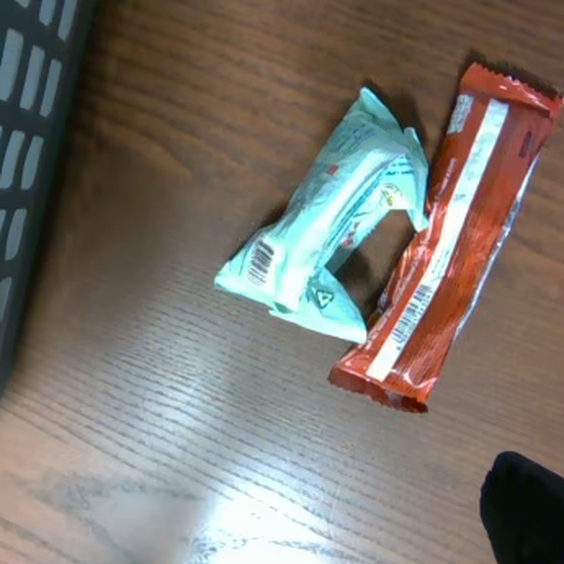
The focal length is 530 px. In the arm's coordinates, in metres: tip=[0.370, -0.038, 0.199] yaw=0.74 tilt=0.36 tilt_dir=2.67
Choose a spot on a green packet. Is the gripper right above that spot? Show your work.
Green packet: pixel (365, 179)
Spot straight below the gripper: (273, 311)
Offset right in the picture: about 0.041 m
Offset up in the picture: about 0.069 m
Picture right, in the arm's axes = (cos(yaw), sin(yaw)) = (cos(0.74), sin(0.74)) = (0.738, 0.674)
Picture up, in the arm's axes = (-sin(yaw), cos(yaw)) = (-0.674, 0.738)
Move = offset right * picture right + offset up * picture up = 0.041 * (0.738, 0.674) + 0.069 * (-0.674, 0.738) = (-0.016, 0.079) m
Target = tip + move = (0.370, -0.038) + (-0.016, 0.079) = (0.354, 0.041) m
Length of the move = sqrt((-0.016)^2 + 0.079^2) = 0.081 m
Lined up (within 0.02 m)? 0.081 >= 0.02, so no
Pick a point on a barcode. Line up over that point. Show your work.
Barcode: pixel (412, 313)
Spot straight below the gripper: (273, 311)
Offset right in the picture: about 0.069 m
Offset up in the picture: about 0.006 m
Picture right, in the arm's axes = (cos(yaw), sin(yaw)) = (cos(0.74), sin(0.74)) = (0.738, 0.674)
Picture up, in the arm's axes = (-sin(yaw), cos(yaw)) = (-0.674, 0.738)
Move = offset right * picture right + offset up * picture up = 0.069 * (0.738, 0.674) + 0.006 * (-0.674, 0.738) = (0.047, 0.051) m
Target = tip + move = (0.370, -0.038) + (0.047, 0.051) = (0.417, 0.013) m
Length of the move = sqrt(0.047^2 + 0.051^2) = 0.069 m
Already lined up (within 0.02 m)? 0.069 >= 0.02, so no
